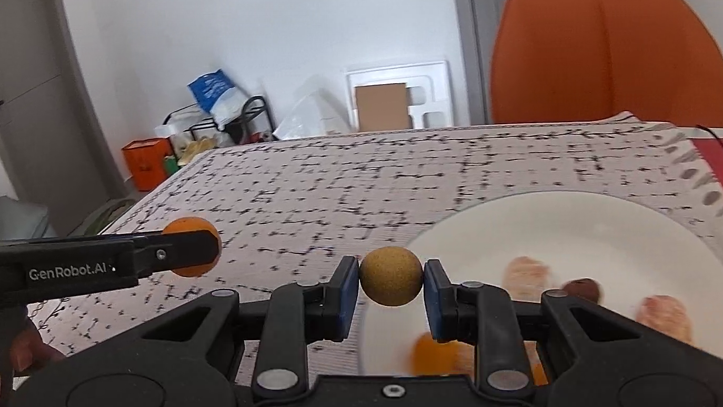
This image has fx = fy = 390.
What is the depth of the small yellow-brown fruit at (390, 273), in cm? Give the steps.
True span ≈ 2.0 cm
Edge pixels: (390, 246), (390, 306)
Span in the image = 306 − 246 = 60 px
Depth = focal length × true span ÷ span in the image = 390 × 2.0 ÷ 60 = 13.0 cm
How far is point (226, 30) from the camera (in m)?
1.794
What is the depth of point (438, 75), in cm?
162.6
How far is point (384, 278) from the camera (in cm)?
12.4
